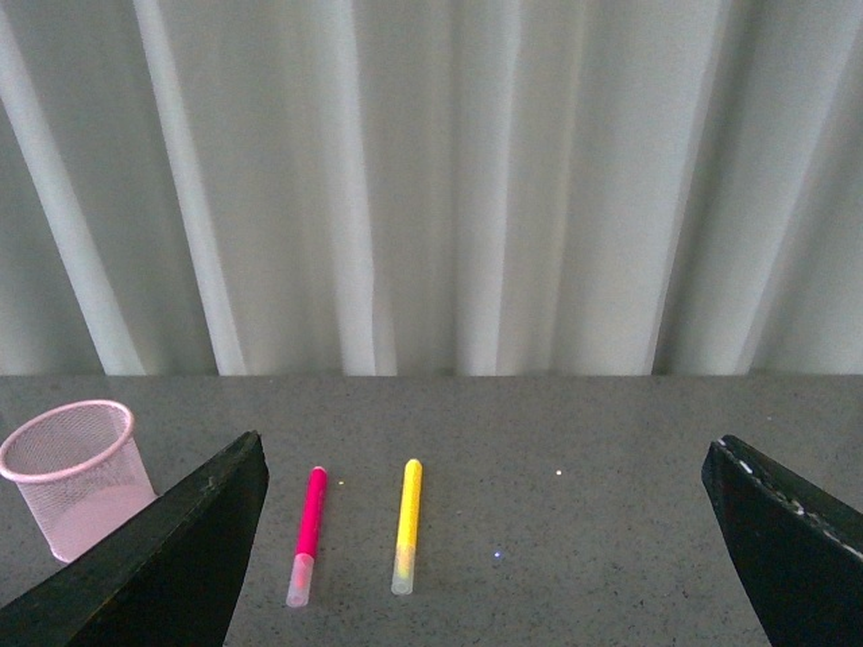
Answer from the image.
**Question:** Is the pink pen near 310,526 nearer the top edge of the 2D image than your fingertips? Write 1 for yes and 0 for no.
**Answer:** 0

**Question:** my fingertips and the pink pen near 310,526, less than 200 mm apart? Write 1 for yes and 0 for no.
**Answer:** 0

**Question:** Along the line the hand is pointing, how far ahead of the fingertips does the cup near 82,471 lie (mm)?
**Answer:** 193

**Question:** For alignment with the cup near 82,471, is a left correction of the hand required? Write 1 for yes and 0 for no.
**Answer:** 1

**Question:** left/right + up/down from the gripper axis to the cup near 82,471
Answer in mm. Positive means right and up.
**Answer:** [-250, -199]

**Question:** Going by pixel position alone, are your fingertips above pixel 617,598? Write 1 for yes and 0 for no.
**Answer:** 1

